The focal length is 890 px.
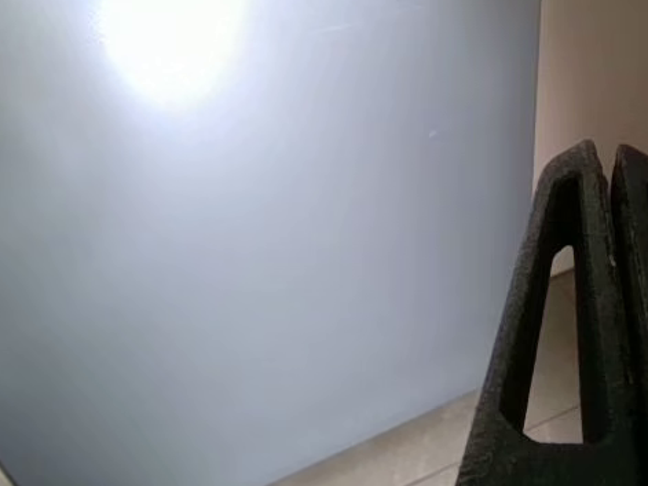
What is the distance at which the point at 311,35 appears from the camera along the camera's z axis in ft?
2.527

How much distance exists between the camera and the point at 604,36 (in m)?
0.991

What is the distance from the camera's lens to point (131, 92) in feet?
2.483

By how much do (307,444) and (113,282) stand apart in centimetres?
39.8

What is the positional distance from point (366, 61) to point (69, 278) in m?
0.324

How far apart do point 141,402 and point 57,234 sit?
25.3 centimetres

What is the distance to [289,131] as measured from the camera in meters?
0.832

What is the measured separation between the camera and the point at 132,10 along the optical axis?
71.1 cm

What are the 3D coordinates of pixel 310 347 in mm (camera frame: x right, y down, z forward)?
(-11, 114, 1047)

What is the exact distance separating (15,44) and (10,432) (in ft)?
1.425

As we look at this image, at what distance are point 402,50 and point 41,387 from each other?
0.473 metres

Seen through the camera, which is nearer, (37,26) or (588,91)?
(37,26)

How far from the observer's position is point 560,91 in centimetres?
102.5

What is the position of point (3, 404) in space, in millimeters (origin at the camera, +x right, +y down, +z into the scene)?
(-291, 149, 948)

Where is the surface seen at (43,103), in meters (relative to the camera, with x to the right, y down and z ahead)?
(-0.205, -0.107, 0.741)

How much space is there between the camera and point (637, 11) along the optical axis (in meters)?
0.982

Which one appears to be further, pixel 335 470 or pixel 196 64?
pixel 335 470

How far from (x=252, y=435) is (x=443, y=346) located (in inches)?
9.83

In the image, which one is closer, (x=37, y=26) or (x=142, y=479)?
(x=37, y=26)

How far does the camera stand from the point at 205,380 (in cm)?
102.3

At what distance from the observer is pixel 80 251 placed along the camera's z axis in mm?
852
